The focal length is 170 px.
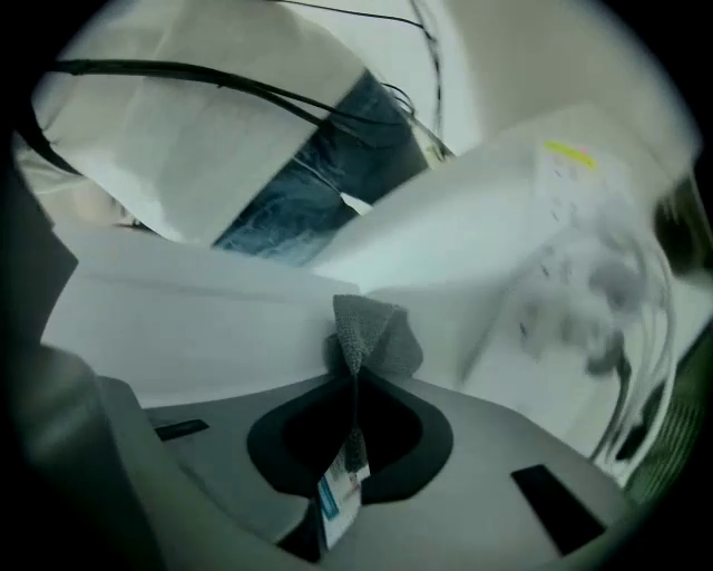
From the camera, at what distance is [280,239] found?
242 millimetres

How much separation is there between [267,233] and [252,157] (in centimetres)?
11.3

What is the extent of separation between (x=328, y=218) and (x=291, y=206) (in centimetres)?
6.5

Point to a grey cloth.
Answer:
[370,332]

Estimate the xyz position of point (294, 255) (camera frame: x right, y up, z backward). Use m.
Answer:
(-0.111, 0.050, -0.293)

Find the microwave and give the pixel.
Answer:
[213, 323]

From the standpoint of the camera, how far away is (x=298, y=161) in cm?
16.3

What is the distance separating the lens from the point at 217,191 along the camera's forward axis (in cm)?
13.7

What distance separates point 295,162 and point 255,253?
15.6 cm

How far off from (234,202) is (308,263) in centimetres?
17.8

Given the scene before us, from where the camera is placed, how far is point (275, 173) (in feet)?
0.51

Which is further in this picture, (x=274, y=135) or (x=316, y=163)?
(x=316, y=163)

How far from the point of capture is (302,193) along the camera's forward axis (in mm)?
201

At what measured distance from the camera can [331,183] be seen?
209 mm

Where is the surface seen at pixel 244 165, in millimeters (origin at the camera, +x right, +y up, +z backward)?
(-112, 118, -130)

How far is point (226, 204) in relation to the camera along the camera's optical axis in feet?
0.51

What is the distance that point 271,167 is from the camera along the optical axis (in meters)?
0.14
